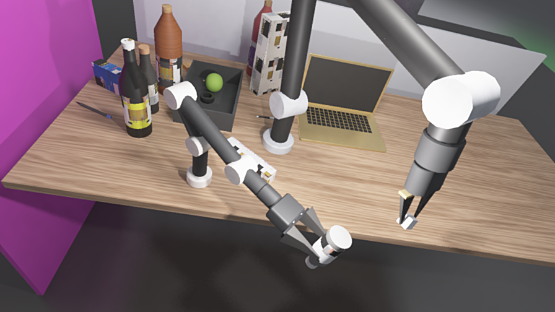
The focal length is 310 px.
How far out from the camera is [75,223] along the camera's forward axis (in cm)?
145.7

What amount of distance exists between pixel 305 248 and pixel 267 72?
75.8cm

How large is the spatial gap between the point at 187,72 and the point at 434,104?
89.2 cm

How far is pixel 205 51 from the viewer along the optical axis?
61.20 inches

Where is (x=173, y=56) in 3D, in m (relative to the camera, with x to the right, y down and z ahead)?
(-0.346, -0.333, 1.036)

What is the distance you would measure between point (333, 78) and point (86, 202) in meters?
1.308

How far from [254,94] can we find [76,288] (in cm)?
112.1

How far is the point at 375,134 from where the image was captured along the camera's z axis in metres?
1.228

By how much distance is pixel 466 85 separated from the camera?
0.468 m

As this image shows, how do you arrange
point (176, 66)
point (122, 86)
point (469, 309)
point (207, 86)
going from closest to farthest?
point (122, 86) < point (176, 66) < point (207, 86) < point (469, 309)

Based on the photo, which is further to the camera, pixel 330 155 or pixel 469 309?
pixel 469 309

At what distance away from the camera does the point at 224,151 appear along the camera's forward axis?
725 millimetres

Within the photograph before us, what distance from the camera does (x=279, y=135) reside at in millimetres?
1015

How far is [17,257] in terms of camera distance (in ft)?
3.546

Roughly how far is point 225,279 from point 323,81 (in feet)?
3.329

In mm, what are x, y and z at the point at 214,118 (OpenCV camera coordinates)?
(-212, -125, 1040)

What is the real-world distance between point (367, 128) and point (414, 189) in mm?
670

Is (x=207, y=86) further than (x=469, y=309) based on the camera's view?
No

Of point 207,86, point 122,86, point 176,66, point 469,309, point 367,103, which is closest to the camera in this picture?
point 122,86

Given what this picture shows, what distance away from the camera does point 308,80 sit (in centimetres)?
121.2

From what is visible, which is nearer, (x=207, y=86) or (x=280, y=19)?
(x=280, y=19)

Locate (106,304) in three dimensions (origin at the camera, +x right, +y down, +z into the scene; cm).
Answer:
(-71.8, 62.4, 130.9)

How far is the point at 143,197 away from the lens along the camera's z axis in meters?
0.830
